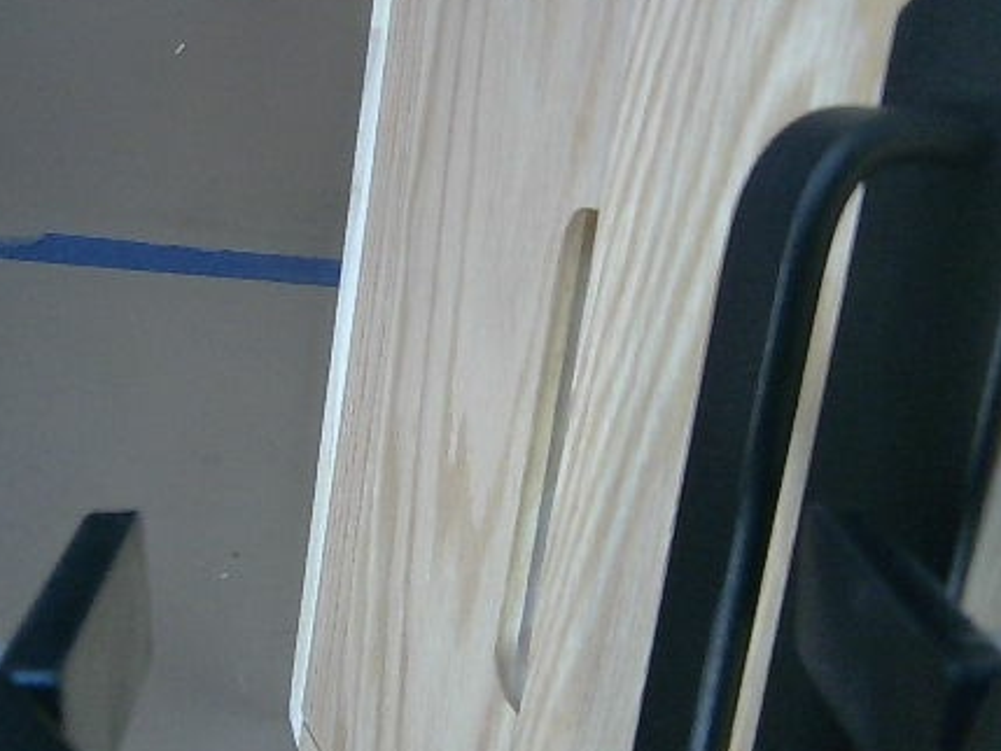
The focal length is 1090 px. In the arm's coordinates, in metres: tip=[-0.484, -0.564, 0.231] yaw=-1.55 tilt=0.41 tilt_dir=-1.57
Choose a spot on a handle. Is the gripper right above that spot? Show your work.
Handle: at (761, 495)
Going straight down, the gripper lands at: (173, 269)
Offset right in the image: about 0.028 m
Offset up in the image: about 0.013 m (measured parallel to the ground, though from here the point appears below the landing spot)
Image right, in the arm's axes = (cos(yaw), sin(yaw)) = (cos(-1.55), sin(-1.55)) = (0.021, -1.000)
Image up, in the arm's axes = (-sin(yaw), cos(yaw)) = (1.000, 0.021)
Move = offset right * image right + offset up * image up = 0.028 * (0.021, -1.000) + 0.013 * (1.000, 0.021) = (0.014, -0.028) m
New position = tip + move = (-0.484, -0.564) + (0.014, -0.028) = (-0.470, -0.592) m
Distance to move = sqrt(0.014^2 + (-0.028)^2) = 0.031 m
Lined up (within 0.02 m)? 0.031 >= 0.02, so no
